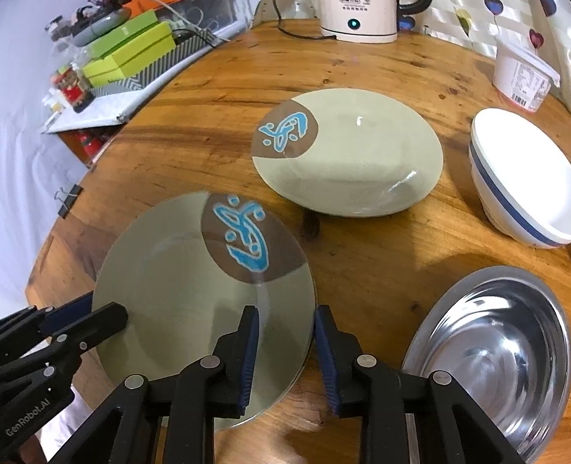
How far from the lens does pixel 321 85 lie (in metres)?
0.258

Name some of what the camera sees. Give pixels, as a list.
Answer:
- steel bowl [496,346]
- blue band [496,194]
- white tub [523,73]
- white kettle [361,1]

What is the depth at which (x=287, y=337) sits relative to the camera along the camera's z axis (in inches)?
4.73

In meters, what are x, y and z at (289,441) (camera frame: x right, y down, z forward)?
(0.003, 0.118, 0.107)

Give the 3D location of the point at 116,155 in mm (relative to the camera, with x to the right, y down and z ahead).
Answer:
(-223, -106, 271)

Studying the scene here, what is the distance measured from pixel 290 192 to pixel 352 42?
355 mm

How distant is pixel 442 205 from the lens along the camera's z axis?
0.531ft

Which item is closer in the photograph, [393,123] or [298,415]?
[298,415]

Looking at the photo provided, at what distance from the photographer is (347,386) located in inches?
2.59

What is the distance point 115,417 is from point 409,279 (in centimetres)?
16.1

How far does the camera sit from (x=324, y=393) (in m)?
0.119

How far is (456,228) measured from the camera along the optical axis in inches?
5.96

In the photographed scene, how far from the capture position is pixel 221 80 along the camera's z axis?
307 mm

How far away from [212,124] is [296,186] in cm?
14.6

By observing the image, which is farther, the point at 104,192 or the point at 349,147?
the point at 104,192

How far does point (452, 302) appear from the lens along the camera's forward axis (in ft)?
0.309

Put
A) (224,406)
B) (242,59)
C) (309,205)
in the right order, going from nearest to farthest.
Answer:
(224,406)
(309,205)
(242,59)

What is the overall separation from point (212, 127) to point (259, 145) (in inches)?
3.65
